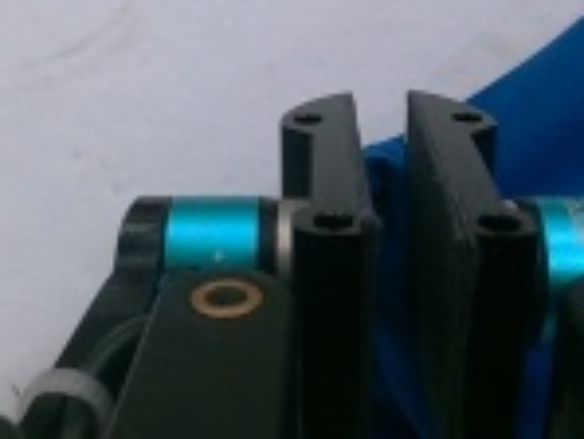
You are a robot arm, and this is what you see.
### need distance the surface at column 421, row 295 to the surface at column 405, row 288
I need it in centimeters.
0.7 cm

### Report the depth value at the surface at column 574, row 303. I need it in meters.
0.074 m

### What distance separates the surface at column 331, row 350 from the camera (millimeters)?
86 mm

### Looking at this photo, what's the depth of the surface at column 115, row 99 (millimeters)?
157 mm

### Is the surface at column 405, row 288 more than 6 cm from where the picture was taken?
yes

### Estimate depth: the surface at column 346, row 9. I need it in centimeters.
16.2 cm

